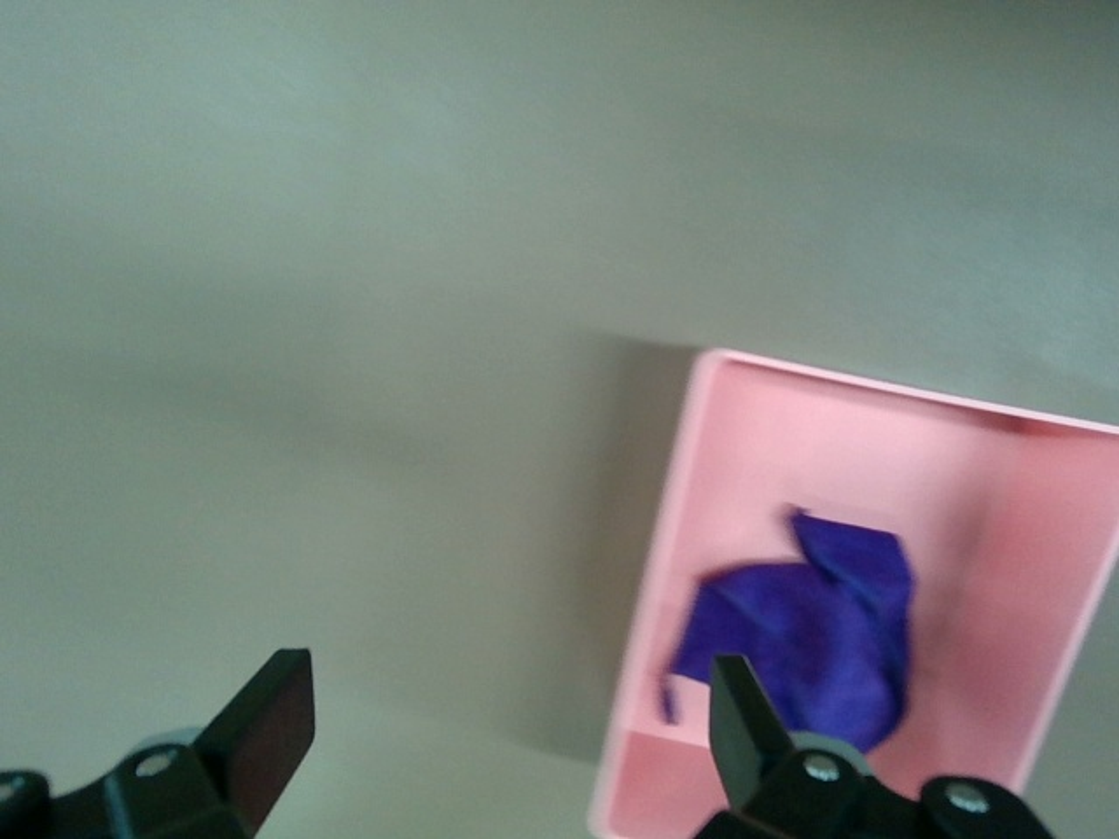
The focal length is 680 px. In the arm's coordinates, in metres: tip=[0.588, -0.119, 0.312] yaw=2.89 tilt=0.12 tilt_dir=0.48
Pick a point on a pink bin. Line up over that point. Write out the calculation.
Pink bin: pixel (1000, 497)
Where the gripper would land: (586, 416)
Gap right in the picture ≈ 0.289 m
Gap up in the picture ≈ -0.057 m
Picture right, in the arm's axes = (cos(yaw), sin(yaw)) = (cos(2.89), sin(2.89)) = (-0.969, 0.249)
Picture up, in the arm's axes = (-sin(yaw), cos(yaw)) = (-0.249, -0.969)
Move = gap right · picture right + gap up · picture up = 0.289 · (-0.969, 0.249) + (-0.057) · (-0.249, -0.969) = (-0.266, 0.127) m
New position = tip + move = (0.588, -0.119) + (-0.266, 0.127) = (0.322, 0.008) m
Distance to move = √((-0.266)² + 0.127²) = 0.295 m
Lined up already (within 0.02 m)? 0.295 ≥ 0.02, so no
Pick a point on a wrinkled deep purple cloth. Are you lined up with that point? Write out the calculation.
Wrinkled deep purple cloth: pixel (822, 624)
Where the gripper would land: (586, 416)
Gap right in the picture ≈ 0.163 m
Gap up in the picture ≈ -0.139 m
Picture right, in the arm's axes = (cos(yaw), sin(yaw)) = (cos(2.89), sin(2.89)) = (-0.969, 0.249)
Picture up, in the arm's axes = (-sin(yaw), cos(yaw)) = (-0.249, -0.969)
Move = gap right · picture right + gap up · picture up = 0.163 · (-0.969, 0.249) + (-0.139) · (-0.249, -0.969) = (-0.123, 0.175) m
New position = tip + move = (0.588, -0.119) + (-0.123, 0.175) = (0.465, 0.056) m
Distance to move = √((-0.123)² + 0.175²) = 0.214 m
Lined up (within 0.02 m)? 0.214 ≥ 0.02, so no
